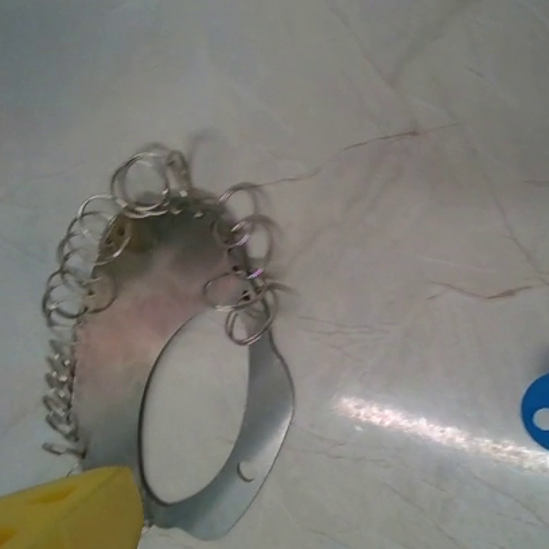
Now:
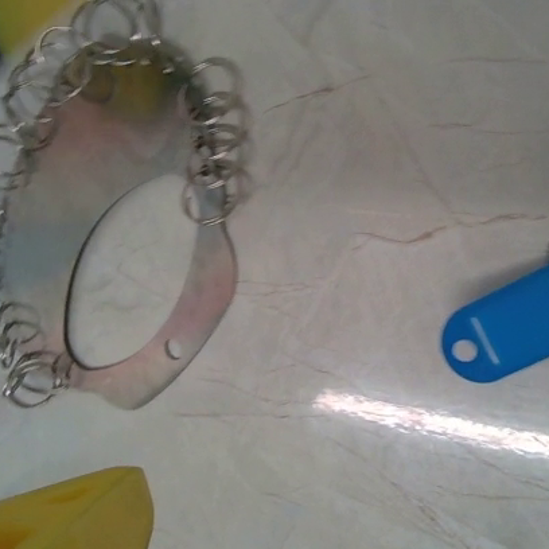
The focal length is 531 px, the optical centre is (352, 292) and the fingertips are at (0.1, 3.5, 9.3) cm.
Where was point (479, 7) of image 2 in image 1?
out of view
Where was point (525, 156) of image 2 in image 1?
out of view
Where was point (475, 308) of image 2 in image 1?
out of view
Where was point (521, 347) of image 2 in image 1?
out of view
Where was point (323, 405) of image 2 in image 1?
[382, 451]
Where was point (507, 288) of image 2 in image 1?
out of view
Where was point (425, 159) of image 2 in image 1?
[515, 215]
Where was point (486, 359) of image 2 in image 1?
out of view
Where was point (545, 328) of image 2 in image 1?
out of view
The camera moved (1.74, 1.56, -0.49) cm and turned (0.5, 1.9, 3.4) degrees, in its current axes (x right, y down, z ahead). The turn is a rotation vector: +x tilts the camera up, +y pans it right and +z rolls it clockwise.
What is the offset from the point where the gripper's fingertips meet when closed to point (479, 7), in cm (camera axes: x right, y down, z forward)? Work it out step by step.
In image 1: out of view, so can't triangulate
Estimated depth ≈ 13.6 cm
Right of the camera = (x - centre x) * depth / focal length = (479 - 352) * 13.6 / 531 = 3.3 cm
Down from the camera = (y - centre y) * depth / focal length = (7 - 292) * 13.6 / 531 = -7.3 cm
From the fingertips = (right, down, depth) - fingertips = (3.3, -7.3, 13.6) - (0.1, 3.5, 9.3) = (3.2, -10.8, 4.3) cm
Would the fingertips close on that exact spot? no
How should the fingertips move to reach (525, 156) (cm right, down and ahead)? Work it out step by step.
In image 1: out of view, so can't triangulate
Estimated depth ≈ 13.8 cm
Right of the camera = (x - centre x) * depth / focal length = (525 - 352) * 13.8 / 531 = 4.5 cm
Down from the camera = (y - centre y) * depth / focal length = (156 - 292) * 13.8 / 531 = -3.5 cm
From the fingertips = (right, down, depth) - fingertips = (4.5, -3.5, 13.8) - (0.1, 3.5, 9.3) = (4.4, -7.0, 4.5) cm
Would the fingertips close on that exact spot? no
